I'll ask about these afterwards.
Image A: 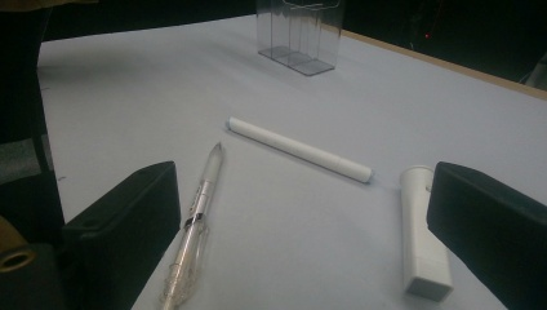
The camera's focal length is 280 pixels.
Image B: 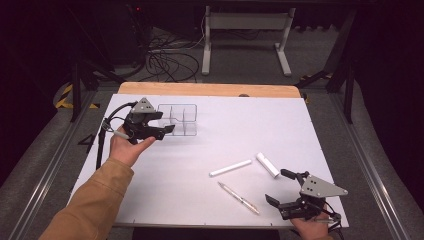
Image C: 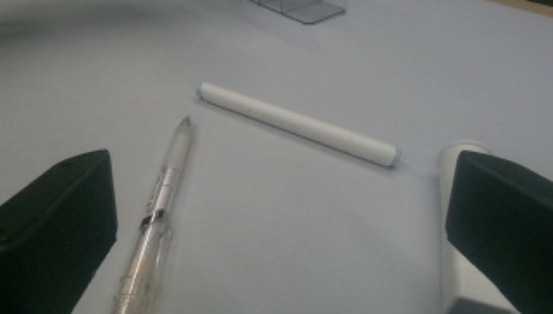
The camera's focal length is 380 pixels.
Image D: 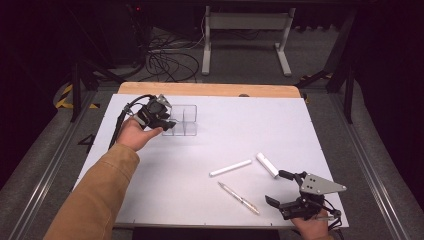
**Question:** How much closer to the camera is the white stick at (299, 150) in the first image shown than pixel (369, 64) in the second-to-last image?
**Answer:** 7.8 cm

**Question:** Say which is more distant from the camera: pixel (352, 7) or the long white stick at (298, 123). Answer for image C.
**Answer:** Pixel (352, 7)

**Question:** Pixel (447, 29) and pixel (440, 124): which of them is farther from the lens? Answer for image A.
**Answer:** Pixel (447, 29)

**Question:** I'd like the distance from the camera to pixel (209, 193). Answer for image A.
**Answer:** ~20.8 cm

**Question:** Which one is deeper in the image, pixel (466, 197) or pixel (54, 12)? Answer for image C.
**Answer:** Pixel (54, 12)

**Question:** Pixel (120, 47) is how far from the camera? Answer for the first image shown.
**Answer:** ~46.6 cm

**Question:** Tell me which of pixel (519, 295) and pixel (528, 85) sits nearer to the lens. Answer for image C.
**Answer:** Pixel (519, 295)

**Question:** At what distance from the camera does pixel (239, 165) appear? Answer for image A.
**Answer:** ~23.7 cm

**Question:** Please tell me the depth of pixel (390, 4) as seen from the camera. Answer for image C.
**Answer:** ~42.8 cm

